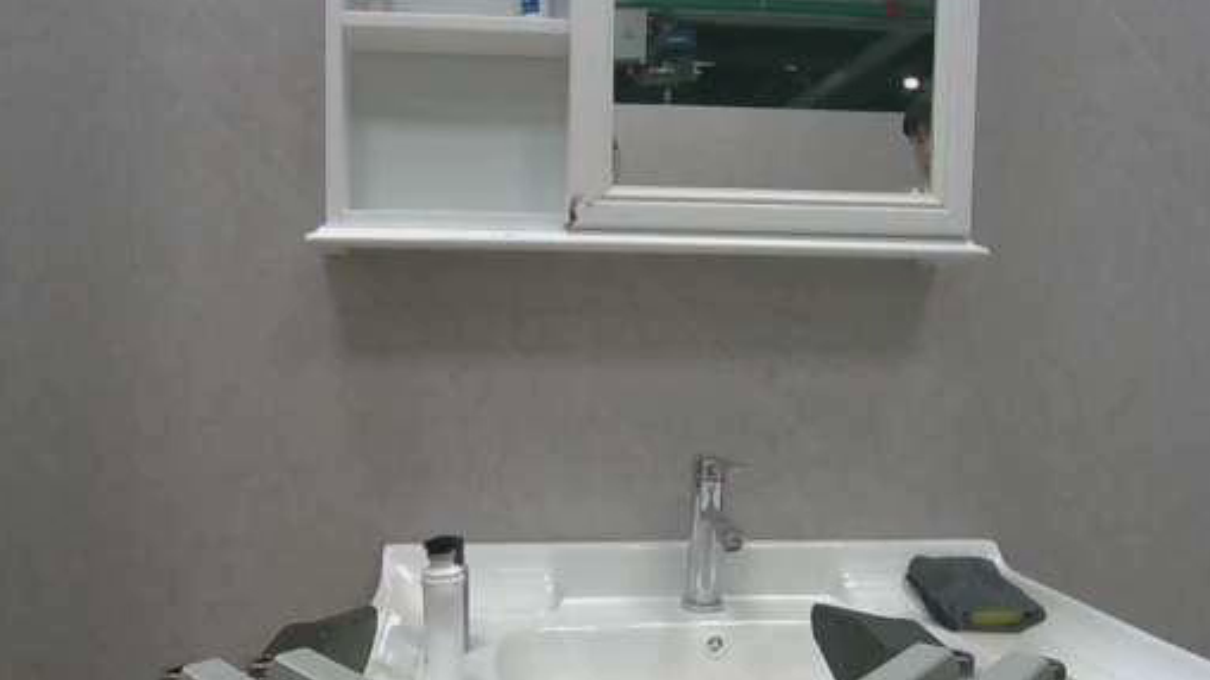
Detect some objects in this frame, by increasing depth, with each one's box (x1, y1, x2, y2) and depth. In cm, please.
- dark gray folded cloth: [908, 556, 1046, 632]; 106.1 cm
- chrome faucet: [682, 457, 744, 611]; 108.6 cm

